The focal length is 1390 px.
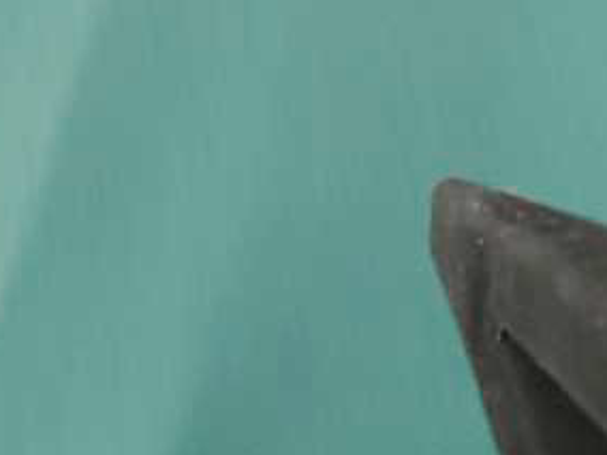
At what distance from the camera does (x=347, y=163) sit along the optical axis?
23.2 centimetres

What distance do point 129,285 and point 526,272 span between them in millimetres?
109

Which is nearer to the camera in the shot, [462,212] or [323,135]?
[462,212]

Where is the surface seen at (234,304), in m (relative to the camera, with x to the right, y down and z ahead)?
(-0.011, 0.012, 0.224)

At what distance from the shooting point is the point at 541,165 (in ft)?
0.775

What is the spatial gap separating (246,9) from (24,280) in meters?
0.060

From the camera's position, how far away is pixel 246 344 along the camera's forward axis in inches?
8.75

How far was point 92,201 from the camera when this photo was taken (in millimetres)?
224

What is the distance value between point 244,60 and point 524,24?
4.9 centimetres

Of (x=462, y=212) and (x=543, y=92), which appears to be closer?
(x=462, y=212)

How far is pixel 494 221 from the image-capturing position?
13.4cm

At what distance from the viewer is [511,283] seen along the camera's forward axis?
12.8 cm

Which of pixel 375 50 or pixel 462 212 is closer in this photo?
pixel 462 212

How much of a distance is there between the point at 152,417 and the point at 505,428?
0.309 feet

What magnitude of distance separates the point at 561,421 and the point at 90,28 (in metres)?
0.127

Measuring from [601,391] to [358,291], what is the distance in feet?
0.395

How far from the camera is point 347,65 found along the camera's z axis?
0.236 metres

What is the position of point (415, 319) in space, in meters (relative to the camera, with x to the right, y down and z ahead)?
(0.018, 0.015, 0.227)

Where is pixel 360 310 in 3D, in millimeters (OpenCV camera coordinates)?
(9, 13, 226)

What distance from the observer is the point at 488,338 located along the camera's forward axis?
13.8 cm

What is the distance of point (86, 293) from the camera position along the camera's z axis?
22.0 centimetres
